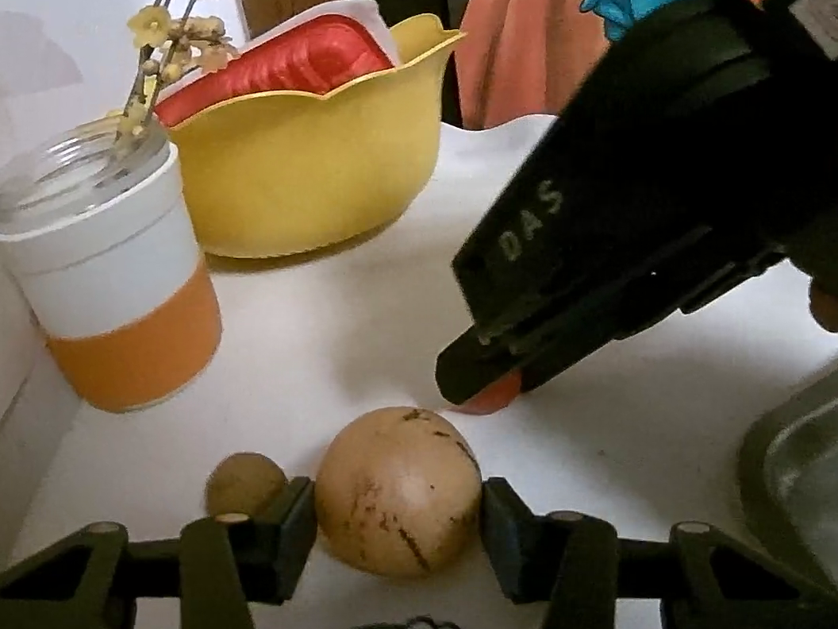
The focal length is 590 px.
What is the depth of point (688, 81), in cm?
7.0
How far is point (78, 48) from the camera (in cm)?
26.5
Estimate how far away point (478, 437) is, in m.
0.195
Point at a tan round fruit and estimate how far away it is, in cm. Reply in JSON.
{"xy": [398, 478], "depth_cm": 13.8}
